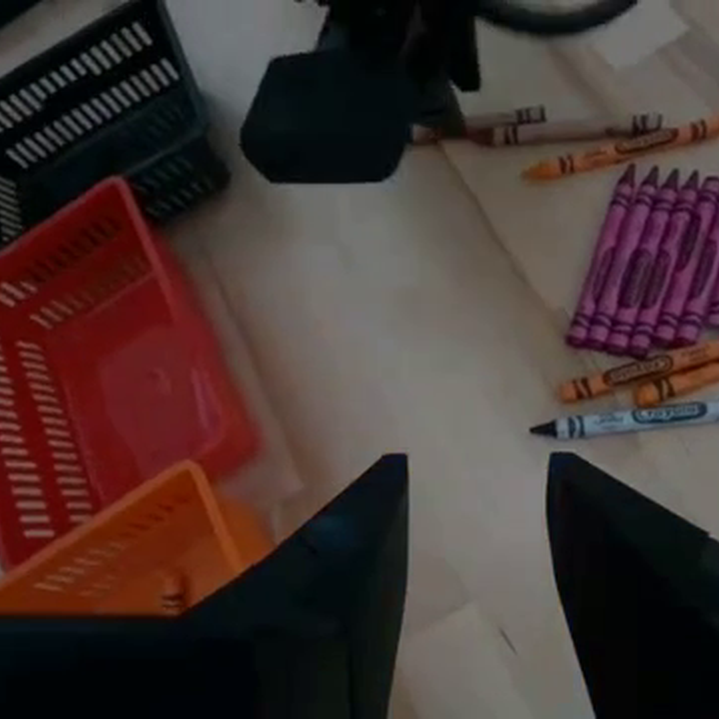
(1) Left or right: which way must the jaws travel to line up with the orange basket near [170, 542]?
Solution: left
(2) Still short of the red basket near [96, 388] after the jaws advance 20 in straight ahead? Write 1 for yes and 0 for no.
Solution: 0
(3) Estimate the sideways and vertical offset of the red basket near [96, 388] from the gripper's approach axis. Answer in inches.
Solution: left: 7.1 in and down: 3.1 in
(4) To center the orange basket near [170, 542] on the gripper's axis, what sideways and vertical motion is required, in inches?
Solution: left: 4.7 in and down: 4.7 in
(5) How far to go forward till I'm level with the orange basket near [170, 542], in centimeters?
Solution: 14.6 cm
